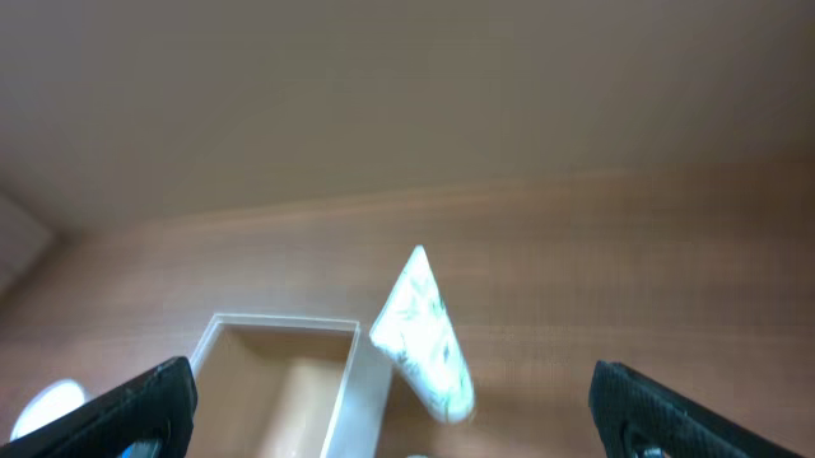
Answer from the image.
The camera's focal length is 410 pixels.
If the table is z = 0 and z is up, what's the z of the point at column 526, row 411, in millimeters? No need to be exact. 0
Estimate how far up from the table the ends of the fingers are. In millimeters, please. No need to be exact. 347
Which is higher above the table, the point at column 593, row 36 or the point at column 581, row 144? point at column 593, row 36
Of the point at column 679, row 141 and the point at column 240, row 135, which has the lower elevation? point at column 679, row 141
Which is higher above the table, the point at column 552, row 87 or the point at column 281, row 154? point at column 552, row 87
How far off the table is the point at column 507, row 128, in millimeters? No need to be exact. 98
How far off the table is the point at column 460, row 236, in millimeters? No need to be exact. 0
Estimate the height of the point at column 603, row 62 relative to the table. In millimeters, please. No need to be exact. 172
